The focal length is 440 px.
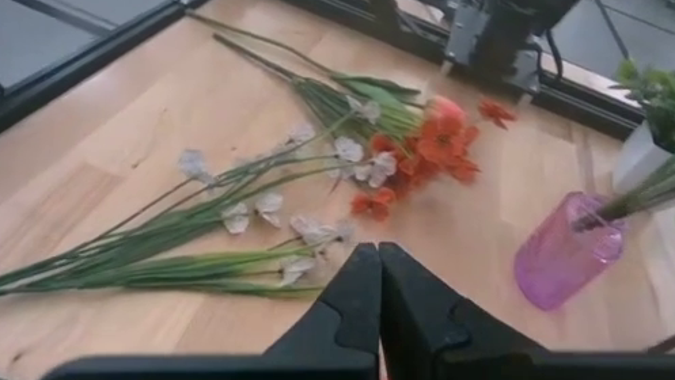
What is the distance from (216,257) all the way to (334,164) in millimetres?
135

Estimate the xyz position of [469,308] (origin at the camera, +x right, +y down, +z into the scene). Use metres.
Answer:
(0.021, 0.019, 0.071)

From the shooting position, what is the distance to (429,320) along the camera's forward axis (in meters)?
0.068

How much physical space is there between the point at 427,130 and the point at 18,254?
0.281m

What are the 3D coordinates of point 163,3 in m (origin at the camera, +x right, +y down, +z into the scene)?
(-0.192, -0.206, 0.486)

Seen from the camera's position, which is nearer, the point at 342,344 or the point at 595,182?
the point at 342,344

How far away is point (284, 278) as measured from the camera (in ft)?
0.923

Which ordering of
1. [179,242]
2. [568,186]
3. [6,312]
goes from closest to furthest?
1. [6,312]
2. [179,242]
3. [568,186]

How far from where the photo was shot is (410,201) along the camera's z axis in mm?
374

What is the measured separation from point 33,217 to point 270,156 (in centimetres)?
15.7

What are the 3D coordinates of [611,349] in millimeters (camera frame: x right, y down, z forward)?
(202, 117, 320)

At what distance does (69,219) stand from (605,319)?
39.0 cm

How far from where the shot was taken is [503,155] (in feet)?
1.514

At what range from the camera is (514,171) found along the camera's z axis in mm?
447

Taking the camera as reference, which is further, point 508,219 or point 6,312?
point 508,219

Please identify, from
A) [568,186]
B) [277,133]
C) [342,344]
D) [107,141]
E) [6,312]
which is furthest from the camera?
[568,186]

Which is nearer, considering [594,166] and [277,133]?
[277,133]

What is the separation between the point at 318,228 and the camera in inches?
12.24

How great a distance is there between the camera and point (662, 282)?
0.387m

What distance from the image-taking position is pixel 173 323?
0.248 metres

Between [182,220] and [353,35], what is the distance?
0.364 meters

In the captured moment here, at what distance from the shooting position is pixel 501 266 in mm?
348

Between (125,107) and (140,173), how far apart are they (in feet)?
0.255
